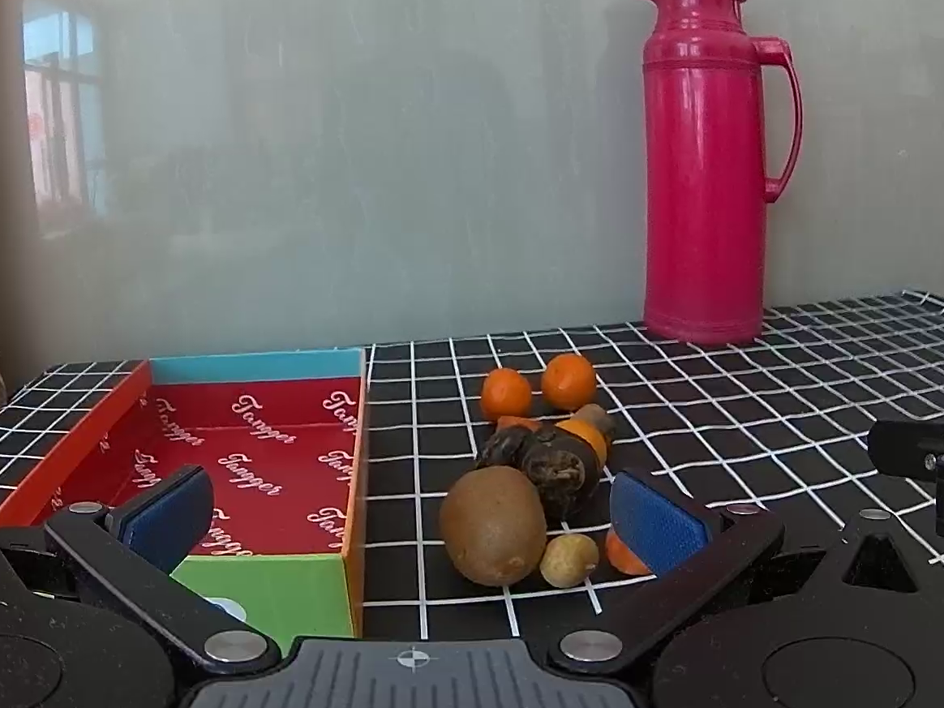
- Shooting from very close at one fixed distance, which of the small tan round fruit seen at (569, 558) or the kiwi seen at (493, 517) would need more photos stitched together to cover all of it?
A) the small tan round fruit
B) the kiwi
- B)
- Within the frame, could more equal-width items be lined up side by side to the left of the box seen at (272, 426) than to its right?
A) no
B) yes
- A)
